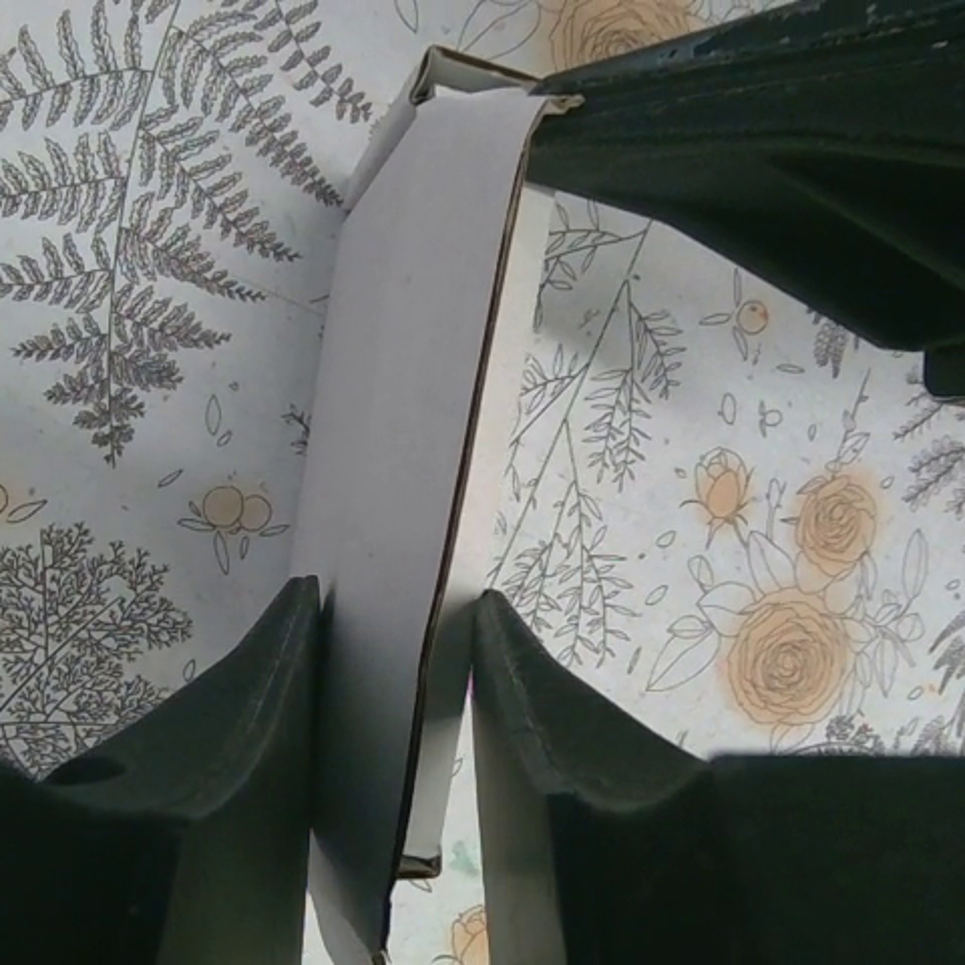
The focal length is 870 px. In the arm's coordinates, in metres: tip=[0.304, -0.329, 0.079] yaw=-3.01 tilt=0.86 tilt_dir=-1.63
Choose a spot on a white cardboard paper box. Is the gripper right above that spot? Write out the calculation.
White cardboard paper box: pixel (443, 236)
Spot straight below the gripper: (401, 600)
Gap right in the picture ≈ 0.003 m
Gap up in the picture ≈ 0.058 m
Picture right, in the arm's axes = (cos(yaw), sin(yaw)) = (cos(-3.01), sin(-3.01)) = (-0.991, -0.131)
Picture up, in the arm's axes = (-sin(yaw), cos(yaw)) = (0.131, -0.991)
Move = gap right × picture right + gap up × picture up = 0.003 × (-0.991, -0.131) + 0.058 × (0.131, -0.991) = (0.005, -0.058) m
Goal = tip + move = (0.304, -0.329) + (0.005, -0.058) = (0.309, -0.387) m
Distance to move = √(0.005² + (-0.058)²) = 0.058 m
Lined up (within 0.02 m)? 0.058 ≥ 0.02, so no
